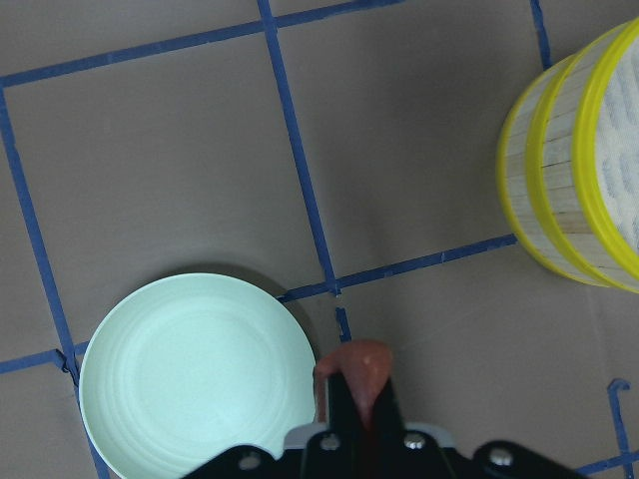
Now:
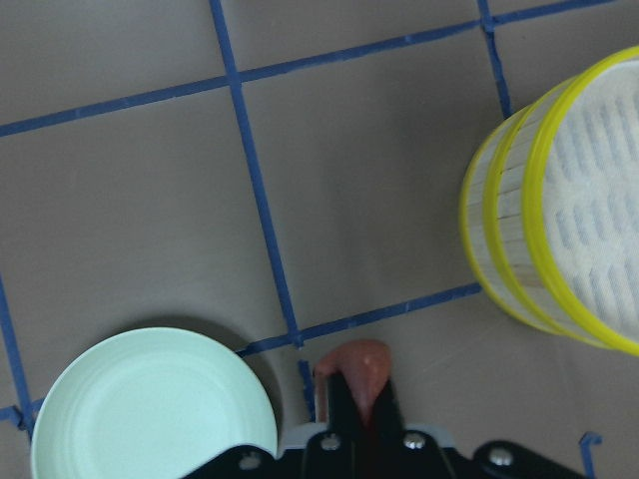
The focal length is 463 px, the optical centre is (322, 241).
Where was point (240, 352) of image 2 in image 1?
[279, 298]
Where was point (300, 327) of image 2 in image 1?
[337, 276]
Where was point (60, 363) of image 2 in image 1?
[101, 309]
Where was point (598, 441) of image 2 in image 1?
[626, 387]
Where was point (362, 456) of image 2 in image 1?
on the gripper
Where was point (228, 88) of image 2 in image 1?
[263, 34]
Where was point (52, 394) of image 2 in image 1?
[96, 338]
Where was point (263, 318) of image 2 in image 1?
[300, 267]
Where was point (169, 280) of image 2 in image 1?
[207, 228]
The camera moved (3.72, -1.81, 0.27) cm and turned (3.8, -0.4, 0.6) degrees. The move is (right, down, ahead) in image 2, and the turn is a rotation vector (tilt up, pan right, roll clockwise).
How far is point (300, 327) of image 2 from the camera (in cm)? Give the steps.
Same point in image 1: (337, 276)
Lens distortion: small
Without the rotation = (337, 276) rotated by (-3.8, 0.4, -0.6) degrees = (341, 307)
Shift in x = 341 − 300 = 41 px
Pixels from centre = 341 − 322 = 19 px
Depth = (focal length × move right − pixels from centre × move ahead) ÷ shift = (463 × 3.72 − 19 × 0.27) ÷ 41 = (1722.36 − 5.13) ÷ 41 = 1717.23 ÷ 41 = 41.9 cm
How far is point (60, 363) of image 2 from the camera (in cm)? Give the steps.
Same point in image 1: (101, 309)
Lens distortion: small
Without the rotation = (101, 309) rotated by (-3.8, 0.4, -0.6) degrees = (103, 343)
Shift in x = 103 − 60 = 43 px
Pixels from centre = 103 − 322 = -219 px
Depth = (focal length × move right − pixels from centre × move ahead) ÷ shift = (463 × 3.72 − (-219) × 0.27) ÷ 43 = (1722.36 − (-59.13)) ÷ 43 = 1781.49 ÷ 43 = 41.4 cm
